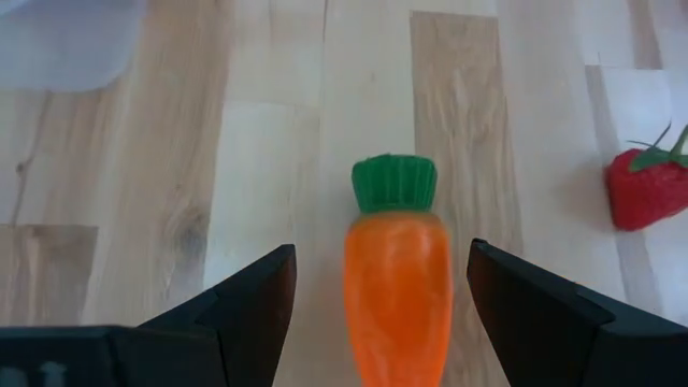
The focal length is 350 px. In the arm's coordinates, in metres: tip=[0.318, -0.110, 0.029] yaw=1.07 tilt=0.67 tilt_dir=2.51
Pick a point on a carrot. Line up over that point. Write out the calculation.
Carrot: pixel (397, 270)
Spot straight below the gripper: (378, 259)
Offset right in the picture ≈ 0.006 m
Offset up in the picture ≈ -0.003 m
Picture right, in the arm's axes = (cos(yaw), sin(yaw)) = (cos(1.07), sin(1.07)) = (0.480, 0.877)
Picture up, in the arm's axes = (-sin(yaw), cos(yaw)) = (-0.877, 0.480)
Move = offset right * picture right + offset up * picture up = 0.006 * (0.480, 0.877) + (-0.003) * (-0.877, 0.480) = (0.006, 0.004) m
New position = tip + move = (0.318, -0.110) + (0.006, 0.004) = (0.324, -0.106) m
Distance to move = sqrt(0.006^2 + 0.004^2) = 0.007 m
Lined up to begin with (within 0.02 m)? 0.007 < 0.02, so yes
